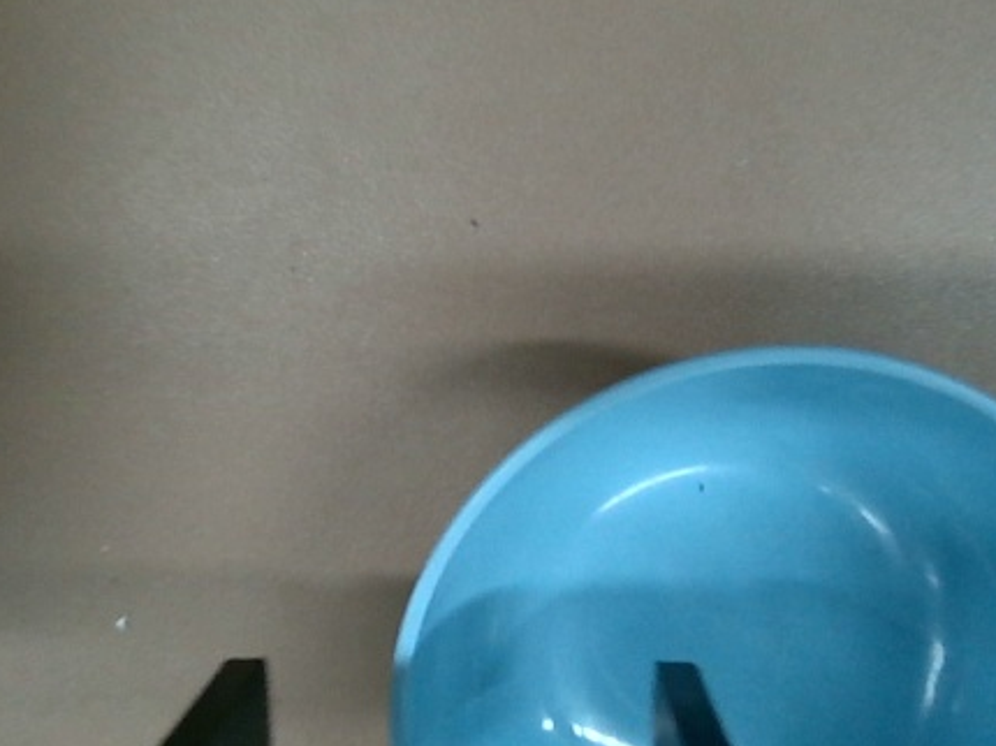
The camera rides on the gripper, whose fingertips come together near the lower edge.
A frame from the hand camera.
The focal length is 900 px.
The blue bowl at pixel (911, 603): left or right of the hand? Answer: The answer is right.
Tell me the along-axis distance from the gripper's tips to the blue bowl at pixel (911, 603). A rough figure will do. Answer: That'd be 3 cm.
